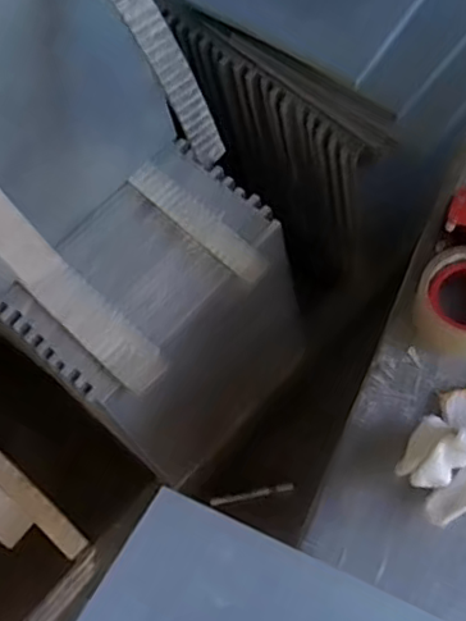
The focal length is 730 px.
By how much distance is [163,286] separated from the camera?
869mm

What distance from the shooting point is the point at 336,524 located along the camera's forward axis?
0.60 meters

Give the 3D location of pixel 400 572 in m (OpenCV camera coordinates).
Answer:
(0.137, 0.215, 0.579)

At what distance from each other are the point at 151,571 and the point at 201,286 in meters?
0.41

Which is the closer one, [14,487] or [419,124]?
[419,124]

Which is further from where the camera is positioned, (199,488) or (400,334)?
(199,488)

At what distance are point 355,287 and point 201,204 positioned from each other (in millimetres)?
337

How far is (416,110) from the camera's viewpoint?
0.92 meters

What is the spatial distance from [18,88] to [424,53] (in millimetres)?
500

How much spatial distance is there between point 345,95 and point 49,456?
0.80 m

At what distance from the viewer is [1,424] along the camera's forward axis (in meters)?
1.34

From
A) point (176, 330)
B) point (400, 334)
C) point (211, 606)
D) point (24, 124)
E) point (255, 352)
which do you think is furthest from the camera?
point (255, 352)

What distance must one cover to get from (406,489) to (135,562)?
23.5cm

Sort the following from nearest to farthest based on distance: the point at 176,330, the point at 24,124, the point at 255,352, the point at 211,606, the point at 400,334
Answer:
the point at 211,606
the point at 400,334
the point at 24,124
the point at 176,330
the point at 255,352

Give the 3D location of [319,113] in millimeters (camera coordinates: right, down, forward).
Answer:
(111, -250, 950)

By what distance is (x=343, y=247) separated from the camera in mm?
1122

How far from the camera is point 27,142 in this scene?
0.78 metres

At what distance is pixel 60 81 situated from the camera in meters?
0.77

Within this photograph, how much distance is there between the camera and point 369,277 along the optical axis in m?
1.13

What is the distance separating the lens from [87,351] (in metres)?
0.83

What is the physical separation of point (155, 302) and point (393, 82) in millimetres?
403

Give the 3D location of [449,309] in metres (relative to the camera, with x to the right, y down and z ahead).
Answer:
(0.200, -0.001, 0.669)
